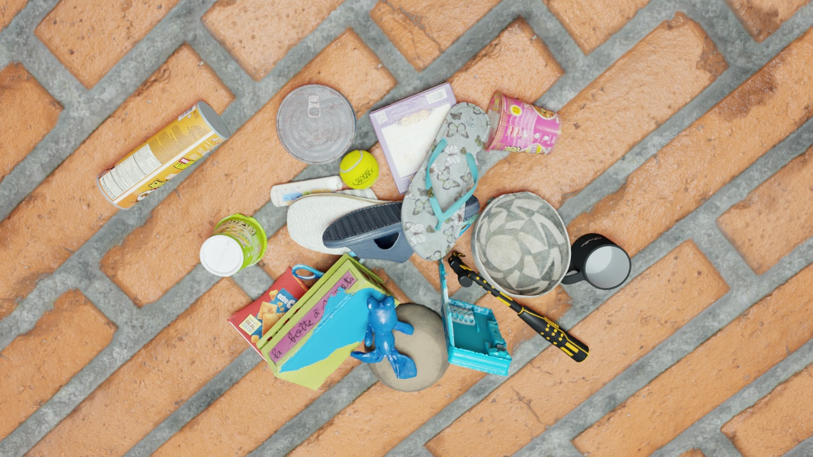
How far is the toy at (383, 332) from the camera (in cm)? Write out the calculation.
Opposite edges: (394, 298), (394, 373)
Physical size across the line of sight ≈ 12.2 cm
Apparent size = 373 - 298 = 75 px
Focal length ≈ 580 px
Distance from the camera = focal length * physical size / apparent size = 580 * 12.2 / 75 = 94.3 cm
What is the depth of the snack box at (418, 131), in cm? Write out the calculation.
Opposite edges: (374, 110), (406, 191)
Physical size across the line of sight ≈ 14.6 cm
Apparent size = sqrt((406 - 374)^2 + (191 - 110)^2) = 87 px
Distance from the camera = focal length * physical size / apparent size = 580 * 14.6 / 87 = 97.3 cm
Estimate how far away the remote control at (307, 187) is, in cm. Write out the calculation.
Opposite edges: (270, 197), (343, 184)
Physical size across the line of sight ≈ 12.9 cm
Apparent size = sqrt((343 - 270)^2 + (197 - 184)^2) = 74 px
Distance from the camera = focal length * physical size / apparent size = 580 * 12.9 / 74 = 101.1 cm
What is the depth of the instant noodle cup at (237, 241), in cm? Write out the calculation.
Opposite edges: (201, 245), (266, 245)
Physical size across the line of sight ≈ 11.0 cm
Apparent size = 266 - 201 = 65 px
Distance from the camera = focal length * physical size / apparent size = 580 * 11.0 / 65 = 98.2 cm
